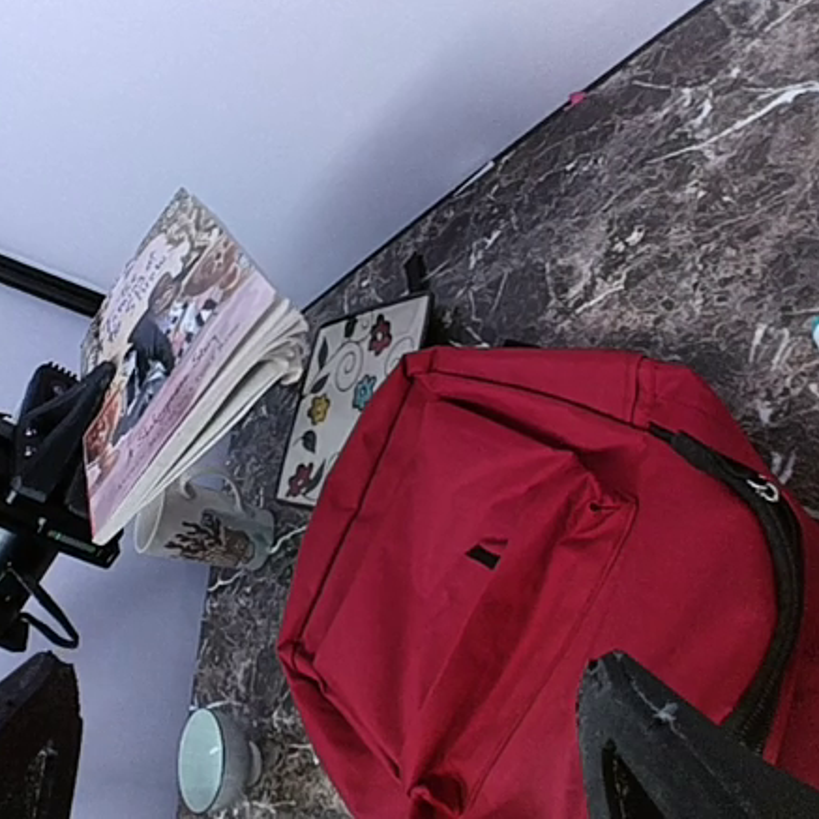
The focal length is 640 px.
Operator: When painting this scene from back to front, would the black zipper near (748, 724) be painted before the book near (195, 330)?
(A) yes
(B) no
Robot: B
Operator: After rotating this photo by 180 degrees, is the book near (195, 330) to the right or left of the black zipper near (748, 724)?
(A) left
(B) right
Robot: B
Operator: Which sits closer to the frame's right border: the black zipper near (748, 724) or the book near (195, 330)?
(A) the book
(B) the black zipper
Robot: B
